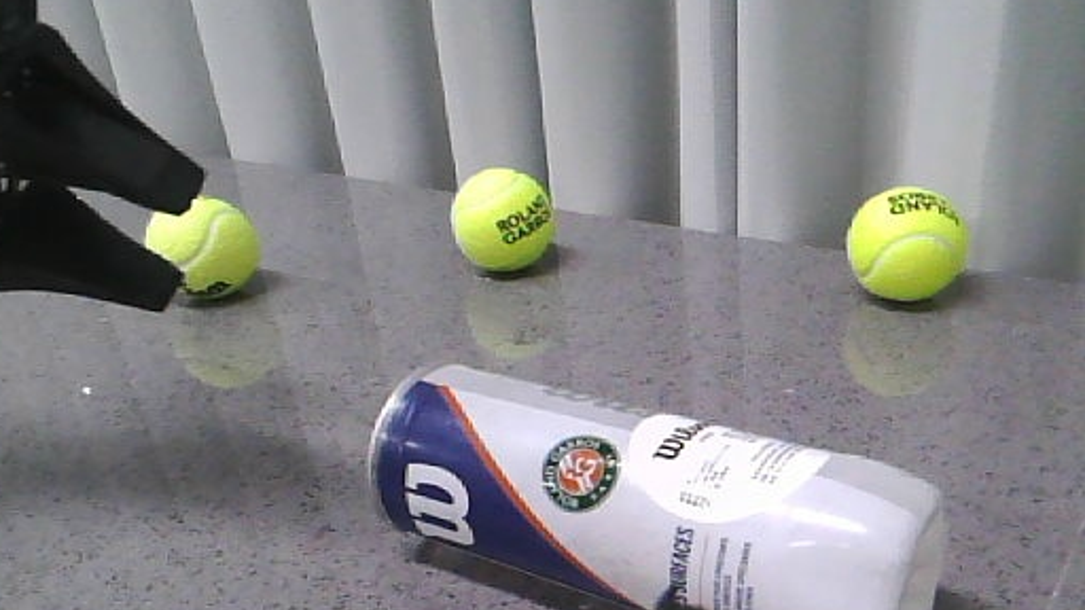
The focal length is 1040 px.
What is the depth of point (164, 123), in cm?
105.0
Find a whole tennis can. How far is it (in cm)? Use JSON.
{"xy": [808, 547], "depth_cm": 33.3}
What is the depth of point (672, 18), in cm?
72.7
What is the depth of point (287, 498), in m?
0.483
